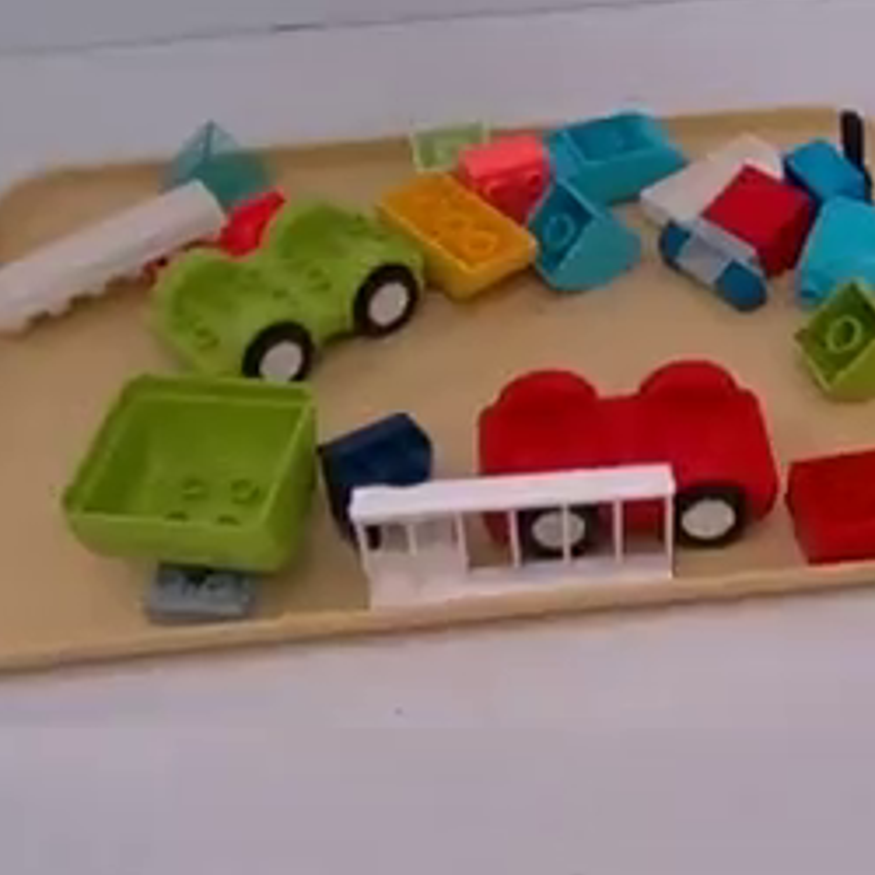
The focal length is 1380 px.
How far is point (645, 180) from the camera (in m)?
0.56
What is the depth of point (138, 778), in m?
0.40
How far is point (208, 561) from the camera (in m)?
0.42
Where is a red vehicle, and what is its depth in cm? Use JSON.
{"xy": [694, 421], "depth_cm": 44.8}
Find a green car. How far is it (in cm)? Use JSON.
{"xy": [327, 274], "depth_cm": 50.5}
